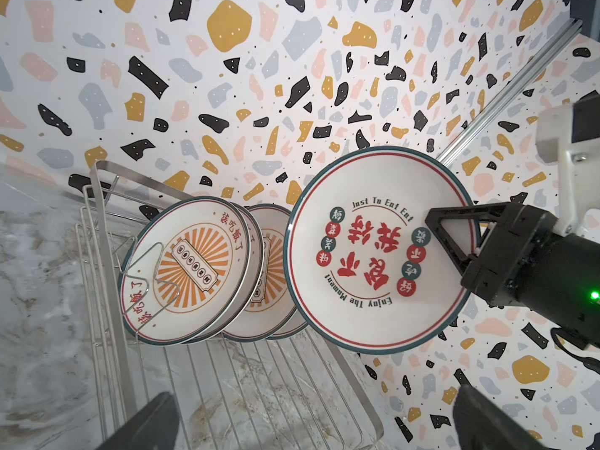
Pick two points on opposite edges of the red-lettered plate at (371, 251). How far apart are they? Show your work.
Actual span ≈ 19.2 cm
Opposite edges: (375, 148), (375, 353)
Span in pixels = 353 − 148 = 205 px
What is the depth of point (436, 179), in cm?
27.2
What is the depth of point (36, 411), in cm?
23.3
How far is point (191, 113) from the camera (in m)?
0.456
